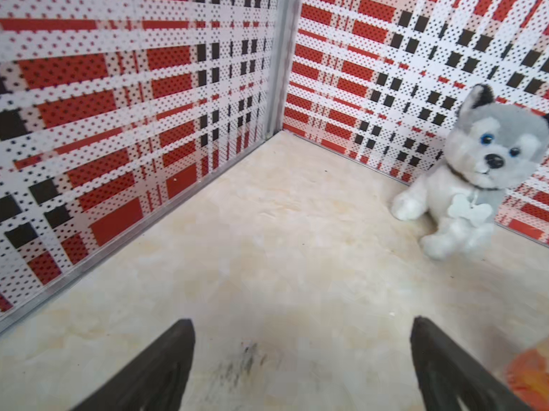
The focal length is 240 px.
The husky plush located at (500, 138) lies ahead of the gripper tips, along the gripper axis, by twenty-four centimetres.
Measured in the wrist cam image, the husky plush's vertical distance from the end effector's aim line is one centimetre up.
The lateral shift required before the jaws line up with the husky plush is twenty-six centimetres right.
